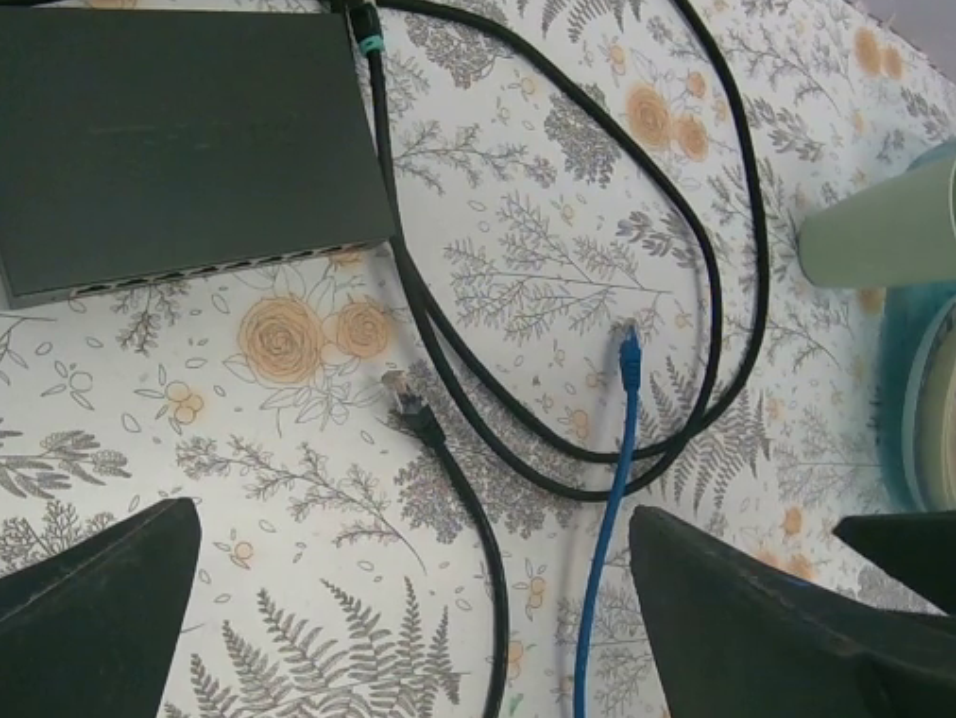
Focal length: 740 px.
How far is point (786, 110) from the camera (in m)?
0.54
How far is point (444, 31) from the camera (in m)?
0.38
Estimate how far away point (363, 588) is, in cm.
34.3
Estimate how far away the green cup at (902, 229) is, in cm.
48.6
